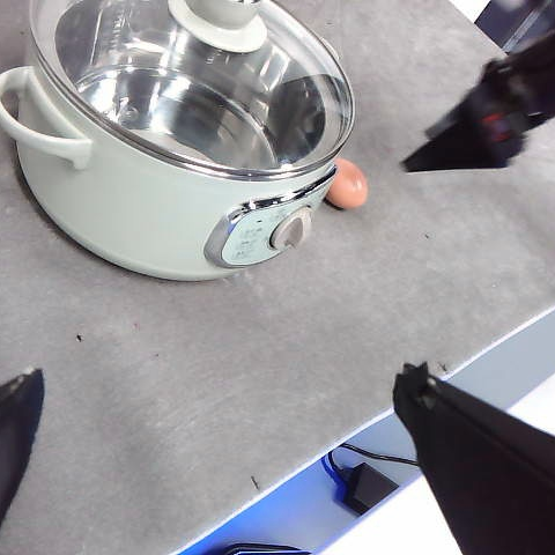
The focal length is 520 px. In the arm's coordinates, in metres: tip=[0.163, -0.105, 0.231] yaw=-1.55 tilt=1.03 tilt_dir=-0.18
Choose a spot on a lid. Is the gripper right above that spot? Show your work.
Lid: at (182, 121)
Spot straight below the gripper: (104, 550)
Offset right in the picture ~ 0.023 m
Offset up in the picture ~ 0.361 m
Picture right, in the arm's axes = (cos(yaw), sin(yaw)) = (cos(-1.55), sin(-1.55)) = (0.021, -1.000)
Picture up, in the arm's axes = (-sin(yaw), cos(yaw)) = (1.000, 0.021)
Move = offset right * picture right + offset up * picture up = 0.023 * (0.021, -1.000) + 0.361 * (1.000, 0.021) = (0.361, -0.015) m
Goal = tip + move = (0.163, -0.105) + (0.361, -0.015) = (0.524, -0.120) m
Distance to move = sqrt(0.361**2 + (-0.015)**2) = 0.361 m
Lined up (within 0.02 m)? 0.361 >= 0.02, so no
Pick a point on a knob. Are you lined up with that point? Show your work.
Knob: at (295, 228)
Spot straight below the gripper: (104, 550)
Offset right in the picture ~ 0.100 m
Offset up in the picture ~ 0.200 m
Picture right, in the arm's axes = (cos(yaw), sin(yaw)) = (cos(-1.55), sin(-1.55)) = (0.021, -1.000)
Picture up, in the arm's axes = (-sin(yaw), cos(yaw)) = (1.000, 0.021)
Move = offset right * picture right + offset up * picture up = 0.100 * (0.021, -1.000) + 0.200 * (1.000, 0.021) = (0.202, -0.096) m
Goal = tip + move = (0.163, -0.105) + (0.202, -0.096) = (0.365, -0.201) m
Distance to move = sqrt(0.202**2 + (-0.096)**2) = 0.224 m
Lined up (within 0.02 m)? 0.224 >= 0.02, so no
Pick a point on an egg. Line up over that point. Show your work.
Egg: at (348, 190)
Spot straight below the gripper: (104, 550)
Offset right in the picture ~ 0.203 m
Offset up in the picture ~ 0.339 m
Picture right, in the arm's axes = (cos(yaw), sin(yaw)) = (cos(-1.55), sin(-1.55)) = (0.021, -1.000)
Picture up, in the arm's axes = (-sin(yaw), cos(yaw)) = (1.000, 0.021)
Move = offset right * picture right + offset up * picture up = 0.203 * (0.021, -1.000) + 0.339 * (1.000, 0.021) = (0.343, -0.196) m
Goal = tip + move = (0.163, -0.105) + (0.343, -0.196) = (0.506, -0.301) m
Distance to move = sqrt(0.343**2 + (-0.196)**2) = 0.395 m
Lined up before the move (within 0.02 m)? 0.395 >= 0.02, so no
